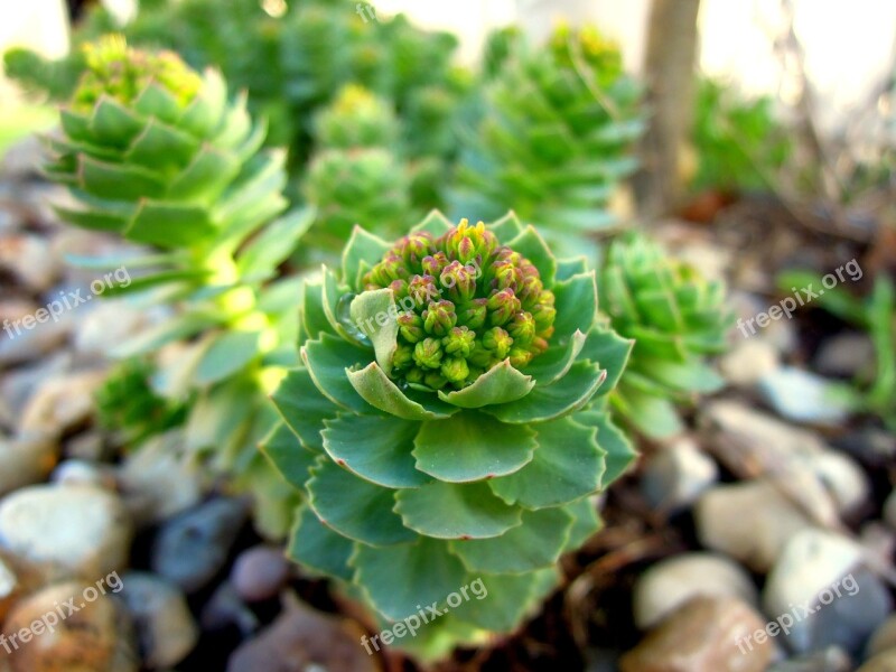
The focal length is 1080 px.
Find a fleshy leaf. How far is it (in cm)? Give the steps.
Location: (456, 511)
Opposite edges: (395, 505), (520, 519)
Span in pixels = sqrt((520 - 395)^2 + (519 - 505)^2) = 126 px
Physical span: about 2.3 cm
Depth = focal length * physical span / span in pixels = 1080 * 2.3 / 126 = 19.7 cm
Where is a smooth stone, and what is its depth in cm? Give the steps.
Location: (688, 585)
Opposite edges: (633, 597), (746, 572)
Span in pixels = sqrt((746 - 633)^2 + (597 - 572)^2) = 116 px
Physical span: about 3.1 cm
Depth = focal length * physical span / span in pixels = 1080 * 3.1 / 116 = 28.9 cm
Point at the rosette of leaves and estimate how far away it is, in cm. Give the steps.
Location: (190, 232)
Opposite edges: (123, 40), (264, 494)
Span in pixels = sqrt((264 - 123)^2 + (494 - 40)^2) = 475 px
Physical span: about 11.0 cm
Depth = focal length * physical span / span in pixels = 1080 * 11.0 / 475 = 25.0 cm
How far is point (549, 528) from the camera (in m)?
0.212
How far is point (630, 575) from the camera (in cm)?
30.2
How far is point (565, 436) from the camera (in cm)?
20.8
